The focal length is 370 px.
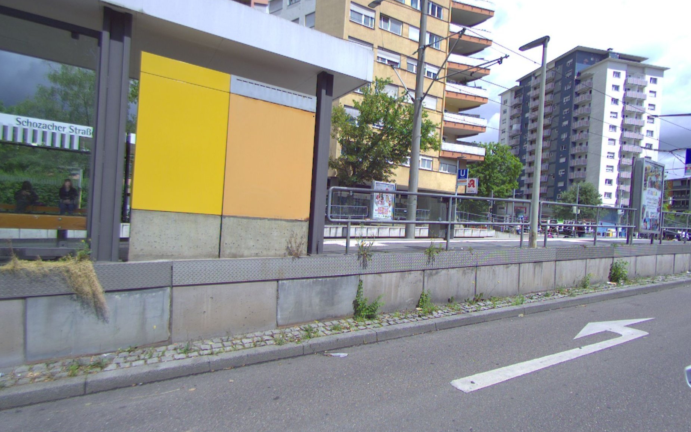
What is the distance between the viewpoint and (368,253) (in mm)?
5243

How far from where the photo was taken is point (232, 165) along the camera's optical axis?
14.1ft

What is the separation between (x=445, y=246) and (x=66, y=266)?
5.07 meters

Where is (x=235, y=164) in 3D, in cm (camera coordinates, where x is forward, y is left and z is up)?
(431, 129, 57)

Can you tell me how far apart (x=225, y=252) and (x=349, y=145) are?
72.5ft

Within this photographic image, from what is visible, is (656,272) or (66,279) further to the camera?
(656,272)

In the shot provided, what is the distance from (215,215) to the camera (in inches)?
165

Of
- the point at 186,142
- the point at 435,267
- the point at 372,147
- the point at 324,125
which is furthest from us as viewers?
the point at 372,147

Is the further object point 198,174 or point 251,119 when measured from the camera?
point 251,119

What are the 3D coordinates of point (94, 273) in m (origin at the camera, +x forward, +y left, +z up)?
(3.58, 2.44, -0.54)

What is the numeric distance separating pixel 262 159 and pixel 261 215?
641mm

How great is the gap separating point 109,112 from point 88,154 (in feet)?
1.47

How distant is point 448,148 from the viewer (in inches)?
1416

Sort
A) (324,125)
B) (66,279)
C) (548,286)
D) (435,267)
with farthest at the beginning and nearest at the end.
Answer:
(548,286), (435,267), (324,125), (66,279)

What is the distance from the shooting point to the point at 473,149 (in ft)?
121

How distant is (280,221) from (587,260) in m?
7.39

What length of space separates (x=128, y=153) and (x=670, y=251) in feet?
45.1

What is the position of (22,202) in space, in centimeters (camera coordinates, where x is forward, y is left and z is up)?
(1140, 999, 41)

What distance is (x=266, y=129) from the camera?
4.49 meters

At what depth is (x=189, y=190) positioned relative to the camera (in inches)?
159

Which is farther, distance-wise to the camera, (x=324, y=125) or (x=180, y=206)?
(x=324, y=125)

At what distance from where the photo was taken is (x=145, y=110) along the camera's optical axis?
149 inches

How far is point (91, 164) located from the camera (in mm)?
3599
